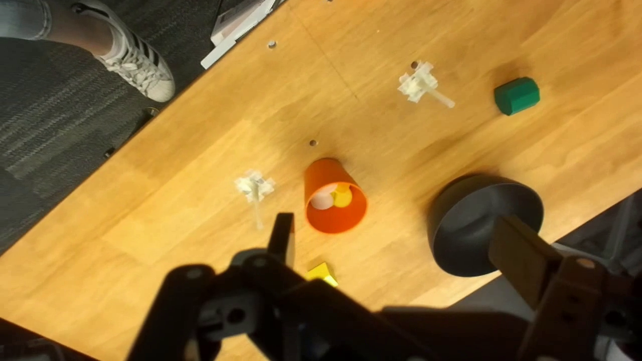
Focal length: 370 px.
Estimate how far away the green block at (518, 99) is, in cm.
46.5
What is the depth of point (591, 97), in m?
0.518
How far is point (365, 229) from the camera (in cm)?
57.8
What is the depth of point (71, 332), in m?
0.584
